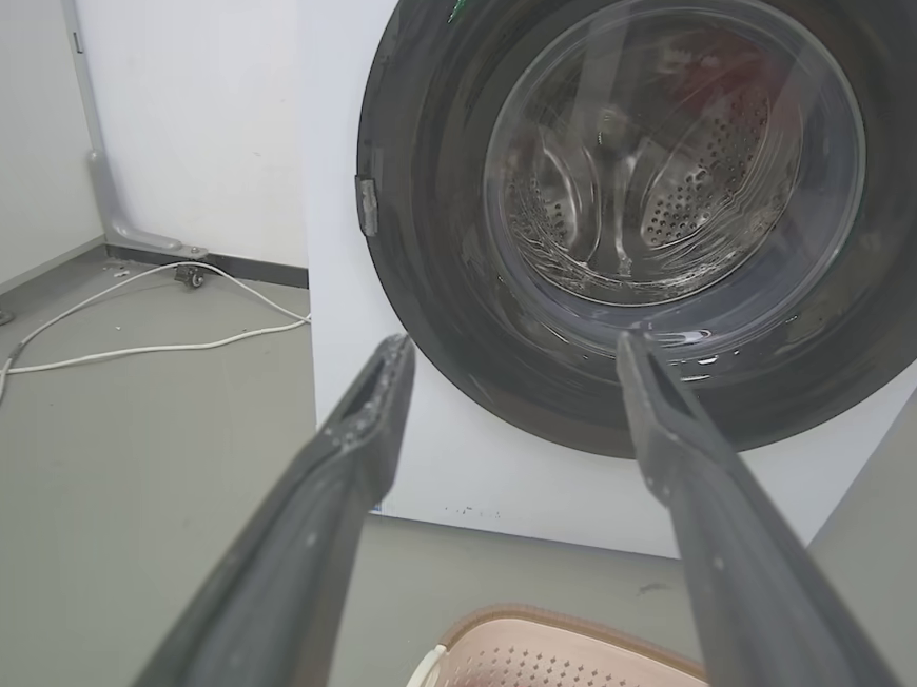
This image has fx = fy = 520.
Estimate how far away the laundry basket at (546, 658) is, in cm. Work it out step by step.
Real span ≈ 21.9 cm
Endpoints: (425, 658), (686, 658)
Span in pixels = 686 - 425 = 261 px
Depth = focal length × real span / span in pixels = 520 × 21.9 / 261 = 43.6 cm
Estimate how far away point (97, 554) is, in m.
0.588
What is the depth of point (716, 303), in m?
0.503
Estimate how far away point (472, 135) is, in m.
0.407
